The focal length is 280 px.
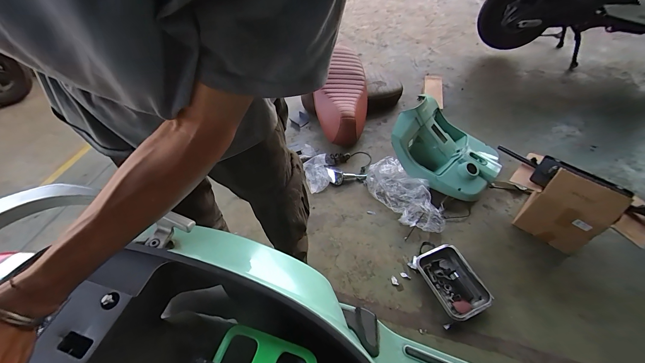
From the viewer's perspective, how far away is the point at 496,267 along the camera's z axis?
1.126 metres

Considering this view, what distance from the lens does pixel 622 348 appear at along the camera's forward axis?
91.4cm

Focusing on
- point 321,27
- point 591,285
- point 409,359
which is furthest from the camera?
point 591,285

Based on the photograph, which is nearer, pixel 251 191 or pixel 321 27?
pixel 321 27

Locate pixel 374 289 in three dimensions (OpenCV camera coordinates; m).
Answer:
(0.204, 0.423, 1.093)

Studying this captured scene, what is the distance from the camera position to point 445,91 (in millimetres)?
1901

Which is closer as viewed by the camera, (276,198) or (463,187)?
(276,198)

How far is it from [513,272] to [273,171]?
1.075 metres

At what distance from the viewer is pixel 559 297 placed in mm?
1033

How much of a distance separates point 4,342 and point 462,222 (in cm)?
132.5

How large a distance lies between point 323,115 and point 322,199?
1.605 ft

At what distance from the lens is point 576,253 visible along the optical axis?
101.9 centimetres

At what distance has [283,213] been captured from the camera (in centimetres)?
58.0

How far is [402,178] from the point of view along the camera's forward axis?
52.67 inches

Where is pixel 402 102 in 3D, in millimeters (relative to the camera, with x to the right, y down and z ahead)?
(525, -517, 1836)

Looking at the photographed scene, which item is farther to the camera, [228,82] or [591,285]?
[591,285]

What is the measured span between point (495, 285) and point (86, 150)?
7.437 ft

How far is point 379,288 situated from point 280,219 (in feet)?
2.231

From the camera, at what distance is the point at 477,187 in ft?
4.022

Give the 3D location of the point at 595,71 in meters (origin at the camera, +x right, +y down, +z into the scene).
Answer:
(1.547, -0.620, 1.578)

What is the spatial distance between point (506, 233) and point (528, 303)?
26.9 centimetres

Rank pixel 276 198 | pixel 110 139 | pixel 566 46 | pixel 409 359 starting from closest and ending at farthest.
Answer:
pixel 110 139 → pixel 276 198 → pixel 409 359 → pixel 566 46

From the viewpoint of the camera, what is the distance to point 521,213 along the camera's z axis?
3.866ft
